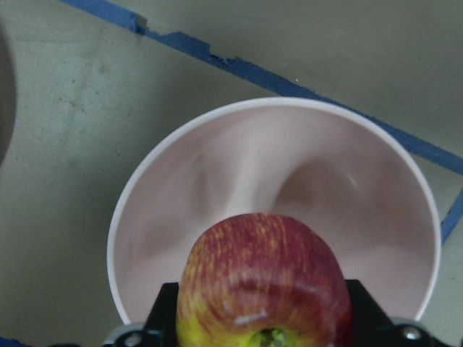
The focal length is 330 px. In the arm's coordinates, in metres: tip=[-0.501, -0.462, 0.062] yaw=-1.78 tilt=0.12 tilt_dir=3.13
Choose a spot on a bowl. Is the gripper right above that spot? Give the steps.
Bowl: pixel (304, 159)
Going straight down, the gripper lands at: (249, 240)
Gap right in the picture ~ 0.034 m
Gap up in the picture ~ 0.054 m
Picture right, in the arm's axes = (cos(yaw), sin(yaw)) = (cos(-1.78), sin(-1.78)) = (-0.208, -0.978)
Picture up, in the arm's axes = (-sin(yaw), cos(yaw)) = (0.978, -0.208)
Move = gap right * picture right + gap up * picture up = 0.034 * (-0.208, -0.978) + 0.054 * (0.978, -0.208) = (0.046, -0.044) m
New position = tip + move = (-0.501, -0.462) + (0.046, -0.044) = (-0.455, -0.506) m
Distance to move = sqrt(0.046**2 + (-0.044)**2) = 0.064 m
Lined up (within 0.02 m)? 0.064 >= 0.02, so no
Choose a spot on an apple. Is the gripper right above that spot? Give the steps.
Apple: pixel (262, 283)
Going straight down, the gripper lands at: (249, 240)
Gap right in the picture ~ -0.004 m
Gap up in the picture ~ 0.031 m, after correcting for the viewing angle (in raw pixels, the point is below the landing spot)
Picture right, in the arm's axes = (cos(yaw), sin(yaw)) = (cos(-1.78), sin(-1.78)) = (-0.208, -0.978)
Picture up, in the arm's axes = (-sin(yaw), cos(yaw)) = (0.978, -0.208)
Move = gap right * picture right + gap up * picture up = -0.004 * (-0.208, -0.978) + 0.031 * (0.978, -0.208) = (0.031, -0.003) m
New position = tip + move = (-0.501, -0.462) + (0.031, -0.003) = (-0.470, -0.465) m
Distance to move = sqrt(0.031**2 + (-0.003)**2) = 0.031 m
Lined up (within 0.02 m)? 0.031 >= 0.02, so no
